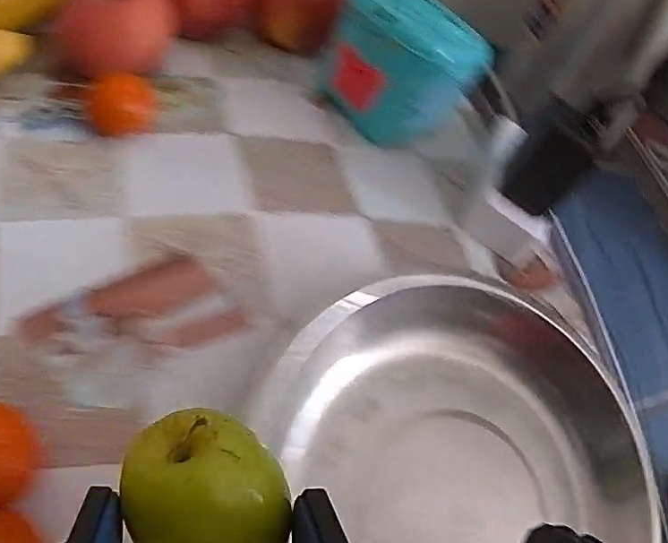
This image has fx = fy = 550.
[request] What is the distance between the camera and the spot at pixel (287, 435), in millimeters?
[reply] 215
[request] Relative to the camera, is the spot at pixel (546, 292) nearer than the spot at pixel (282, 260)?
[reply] No
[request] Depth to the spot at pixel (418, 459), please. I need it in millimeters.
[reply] 243
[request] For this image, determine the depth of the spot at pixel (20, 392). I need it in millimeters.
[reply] 191
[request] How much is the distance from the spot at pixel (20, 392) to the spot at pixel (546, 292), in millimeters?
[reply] 312
